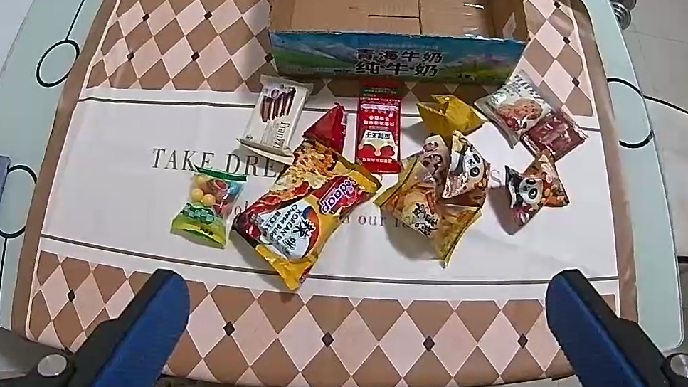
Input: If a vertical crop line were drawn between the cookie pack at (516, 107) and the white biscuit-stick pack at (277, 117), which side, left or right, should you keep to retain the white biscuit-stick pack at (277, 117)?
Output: left
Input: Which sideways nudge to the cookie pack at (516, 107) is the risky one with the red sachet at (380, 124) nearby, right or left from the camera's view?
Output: left
